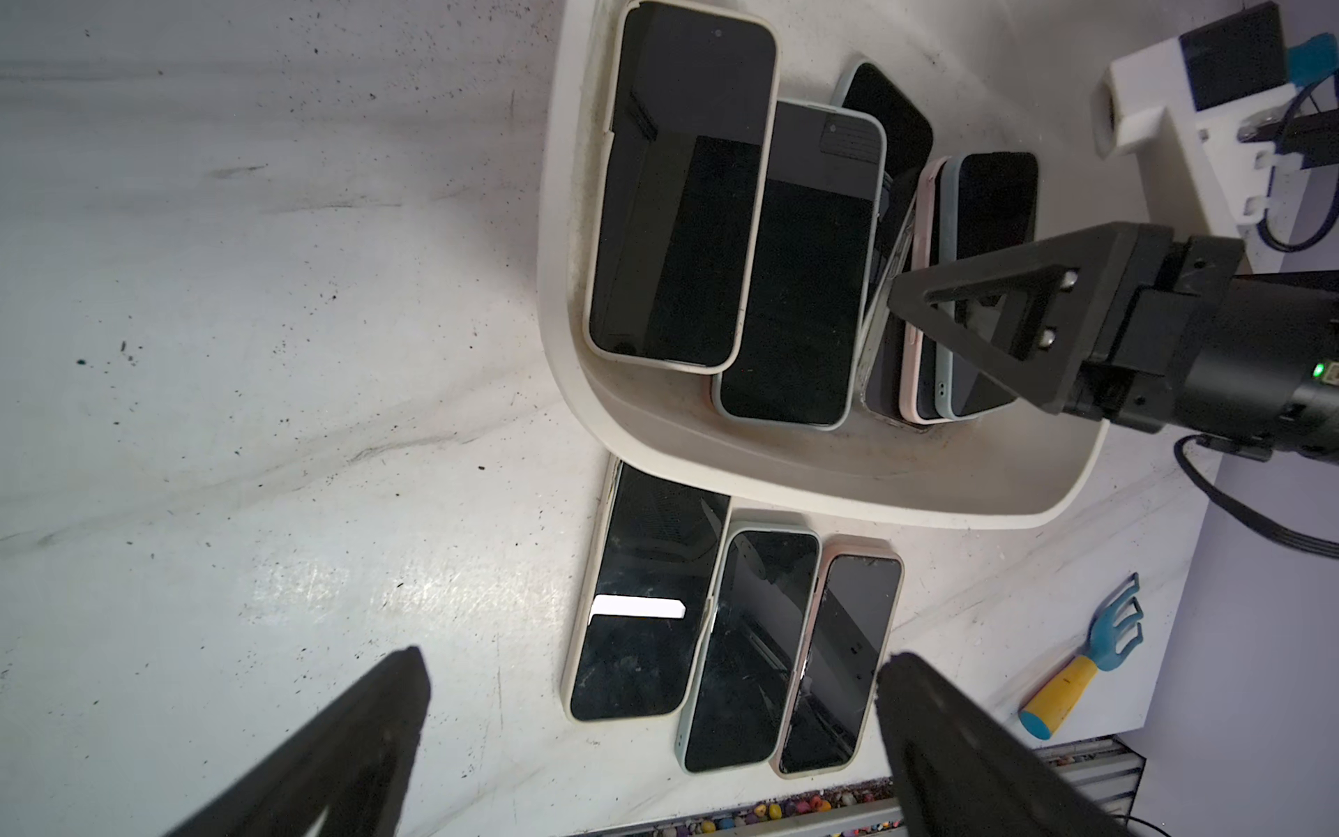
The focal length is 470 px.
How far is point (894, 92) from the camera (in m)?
0.268
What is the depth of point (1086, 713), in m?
0.514
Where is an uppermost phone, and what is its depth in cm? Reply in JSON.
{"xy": [694, 68], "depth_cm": 20.6}
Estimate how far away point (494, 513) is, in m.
0.226
